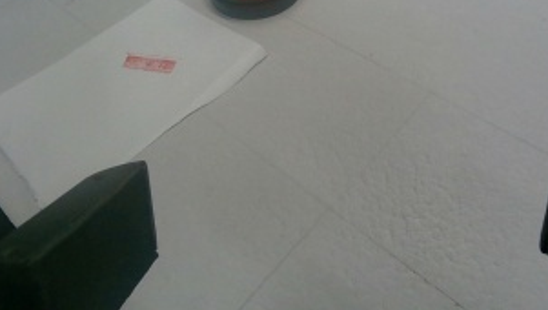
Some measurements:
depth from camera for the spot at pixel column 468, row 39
23.5 centimeters.
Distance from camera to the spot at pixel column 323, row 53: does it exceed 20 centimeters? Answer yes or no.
Yes.
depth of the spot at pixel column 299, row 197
19.6 centimeters.
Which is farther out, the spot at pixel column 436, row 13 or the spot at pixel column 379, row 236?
The spot at pixel column 436, row 13.
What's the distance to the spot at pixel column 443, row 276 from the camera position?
16.6 centimeters.
